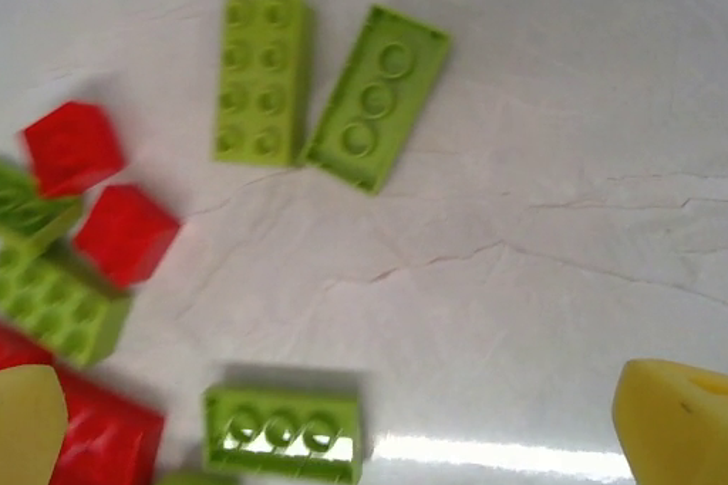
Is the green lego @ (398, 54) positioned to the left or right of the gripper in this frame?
right
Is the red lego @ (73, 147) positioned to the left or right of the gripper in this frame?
left
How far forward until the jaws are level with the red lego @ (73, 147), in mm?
146
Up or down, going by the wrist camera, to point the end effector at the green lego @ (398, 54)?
up
